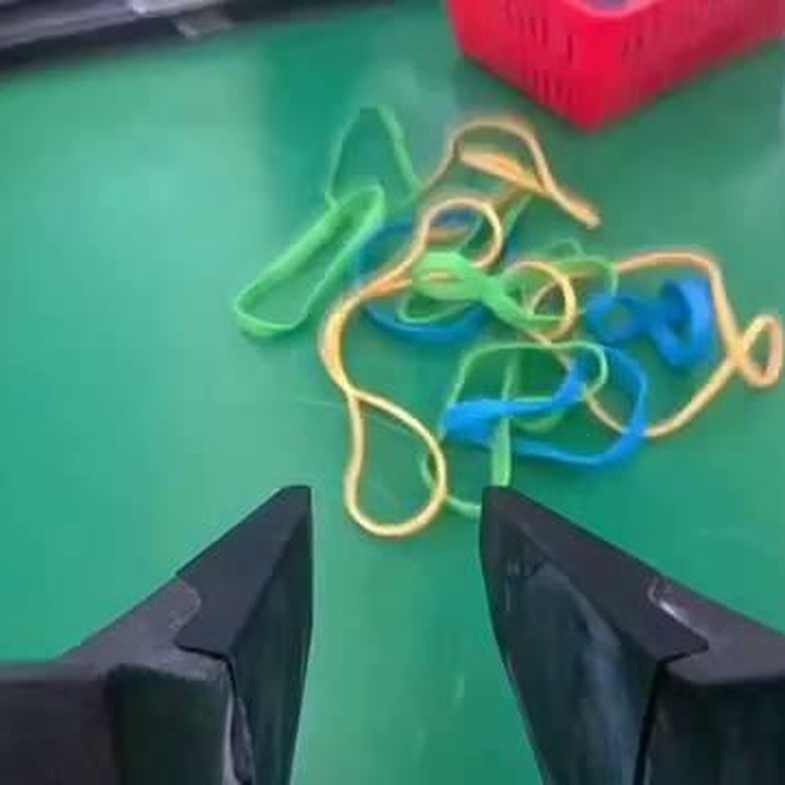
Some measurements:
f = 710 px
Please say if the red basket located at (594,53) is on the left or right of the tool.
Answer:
right
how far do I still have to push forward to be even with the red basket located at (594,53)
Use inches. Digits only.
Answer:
7.4
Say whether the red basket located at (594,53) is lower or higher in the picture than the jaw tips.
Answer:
higher
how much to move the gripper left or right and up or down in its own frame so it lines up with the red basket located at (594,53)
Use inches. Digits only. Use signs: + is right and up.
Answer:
[3.4, 3.4]
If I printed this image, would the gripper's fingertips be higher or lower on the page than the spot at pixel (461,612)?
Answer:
higher
